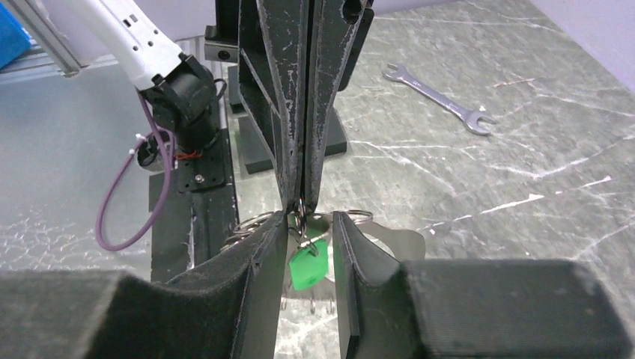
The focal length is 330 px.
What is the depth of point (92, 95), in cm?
60.9
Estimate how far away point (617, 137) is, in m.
0.51
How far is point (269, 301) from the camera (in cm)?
10.4
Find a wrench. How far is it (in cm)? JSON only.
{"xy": [470, 116], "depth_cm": 54.5}
